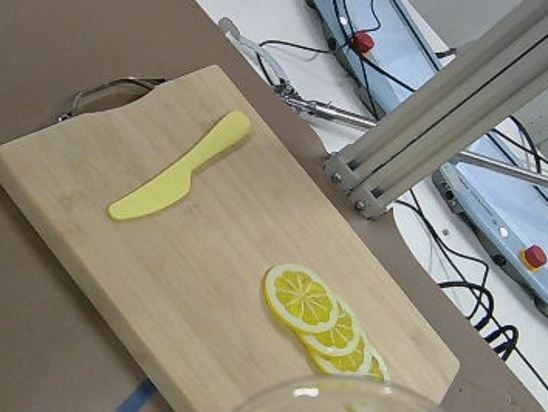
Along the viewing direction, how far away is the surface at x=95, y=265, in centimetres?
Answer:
About 43.2 cm
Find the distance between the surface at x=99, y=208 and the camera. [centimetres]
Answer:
About 45.6 cm
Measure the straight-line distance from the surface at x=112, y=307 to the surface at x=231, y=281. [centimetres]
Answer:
About 9.3 cm
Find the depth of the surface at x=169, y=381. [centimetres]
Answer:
About 42.7 cm
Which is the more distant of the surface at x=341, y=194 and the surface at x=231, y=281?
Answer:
The surface at x=341, y=194
